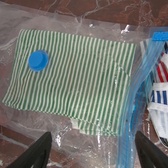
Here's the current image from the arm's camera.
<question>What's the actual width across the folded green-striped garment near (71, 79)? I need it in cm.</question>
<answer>~19 centimetres.</answer>
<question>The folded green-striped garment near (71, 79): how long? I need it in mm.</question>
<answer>~293 millimetres.</answer>
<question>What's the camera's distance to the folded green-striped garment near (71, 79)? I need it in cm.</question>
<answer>~23 centimetres.</answer>
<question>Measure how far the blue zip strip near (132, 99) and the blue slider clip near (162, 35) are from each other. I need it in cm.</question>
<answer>~13 centimetres.</answer>
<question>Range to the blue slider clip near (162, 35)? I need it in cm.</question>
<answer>~18 centimetres.</answer>
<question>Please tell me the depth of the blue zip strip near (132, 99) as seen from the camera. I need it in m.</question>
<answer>~0.20 metres.</answer>
